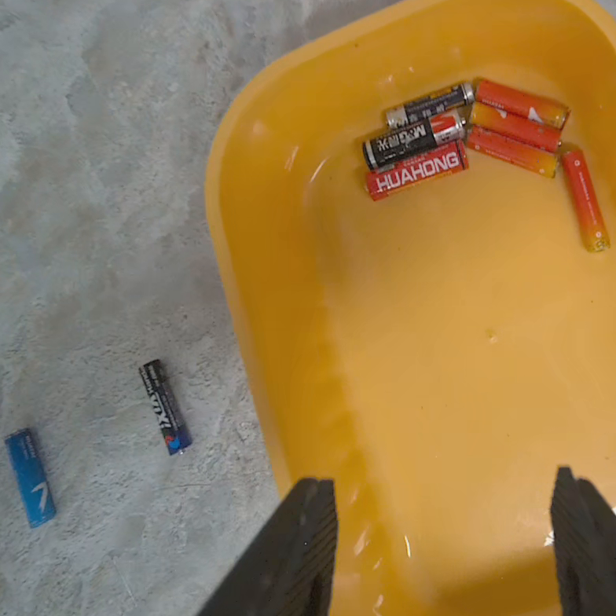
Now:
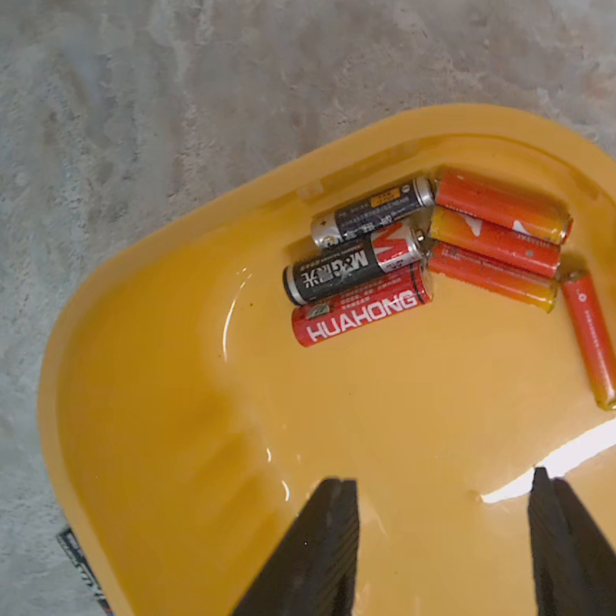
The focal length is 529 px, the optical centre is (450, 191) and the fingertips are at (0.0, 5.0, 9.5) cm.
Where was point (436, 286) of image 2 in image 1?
[471, 158]
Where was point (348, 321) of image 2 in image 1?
[407, 175]
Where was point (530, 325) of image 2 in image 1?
[538, 187]
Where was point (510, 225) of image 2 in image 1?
[526, 113]
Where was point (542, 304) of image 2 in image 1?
[546, 173]
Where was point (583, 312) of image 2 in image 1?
[578, 175]
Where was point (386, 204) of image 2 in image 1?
[441, 97]
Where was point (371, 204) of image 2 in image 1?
[430, 98]
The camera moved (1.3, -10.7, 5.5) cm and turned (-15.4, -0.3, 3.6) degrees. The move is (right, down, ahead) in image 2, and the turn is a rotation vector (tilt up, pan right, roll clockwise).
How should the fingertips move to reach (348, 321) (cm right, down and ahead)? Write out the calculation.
Match in image 1: (407, 175)
Lens distortion: small
With the camera's turn undone = (407, 175) rotated by (15.4, 0.3, -3.6) degrees = (402, 31)
Shift in y = 31 − 321 = -290 px
Pixels from centre = 31 − 191 = -160 px
Depth = (focal length × move down − pixels from centre × move ahead) / shift = (529 × (-10.7) − (-160) × 5.5) / (-290) = (-5660.3 − (-880)) / (-290) = -4780.3 / (-290) = 16.5 cm
Right of the camera ≈ -3.2 cm
Down from the camera ≈ 3.8 cm
Offset = (right, down, depth) − fingertips = (-3.2, 3.8, 16.5) − (0.0, 5.0, 9.5) = (-3.2, -1.2, 7.0) cm
Between the fingers? no
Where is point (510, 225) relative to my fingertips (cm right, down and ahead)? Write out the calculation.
Match in image 1: (526, 113)
Lens distortion: small
With the camera's turn undone = (526, 113) rotated by (15.4, 0.3, -3.6) degrees = (525, -48)
Shift in y = -48 − 225 = -273 px
Pixels from centre = -48 − 191 = -239 px
Depth = (focal length × move down − pixels from centre × move ahead) / shift = (529 × (-10.7) − (-239) × 5.5) / (-273) = (-5660.3 − (-1314.5)) / (-273) = -4345.8 / (-273) = 15.9 cm
Right of the camera = (x − centre x) × depth / focal length = (510 − 450) × 15.9 / 529 = 1.8 cm
Down from the camera = (y − centre y) × depth / focal length = (225 − 191) × 15.9 / 529 = 1.0 cm
Offset = (right, down, depth) − fingertips = (1.8, 1.0, 15.9) − (0.0, 5.0, 9.5) = (1.8, -4.0, 6.4) cm
Between the fingers? no
